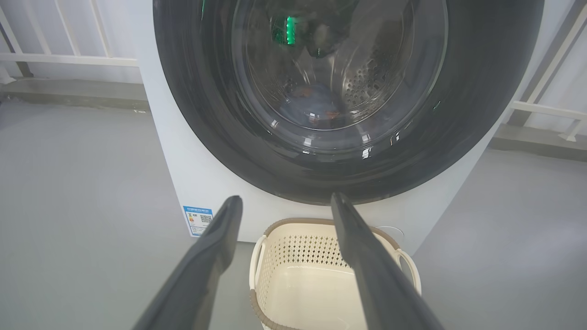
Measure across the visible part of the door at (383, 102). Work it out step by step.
Actual size: about 47.4 cm
Edges: (176, 102), (507, 102)
Apparent size = 507 - 176 = 331 px
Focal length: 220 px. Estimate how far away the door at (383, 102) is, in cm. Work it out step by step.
Depth = focal length * actual size / apparent size = 220 * 47.4 / 331 = 31.5 cm
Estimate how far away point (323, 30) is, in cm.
31.0
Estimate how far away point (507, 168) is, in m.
1.076
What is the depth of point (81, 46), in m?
1.078
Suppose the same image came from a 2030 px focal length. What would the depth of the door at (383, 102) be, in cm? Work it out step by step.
Depth = focal length * actual size / apparent size = 2030 * 47.4 / 331 = 290.7 cm
